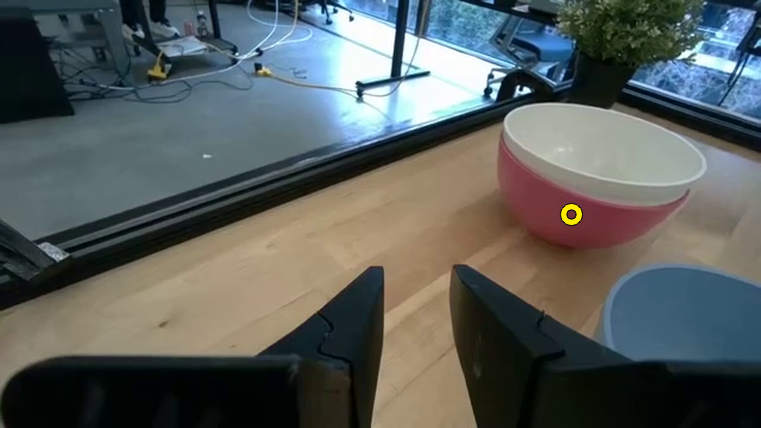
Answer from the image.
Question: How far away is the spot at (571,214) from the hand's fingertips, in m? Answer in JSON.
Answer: {"answer_m": 0.228}

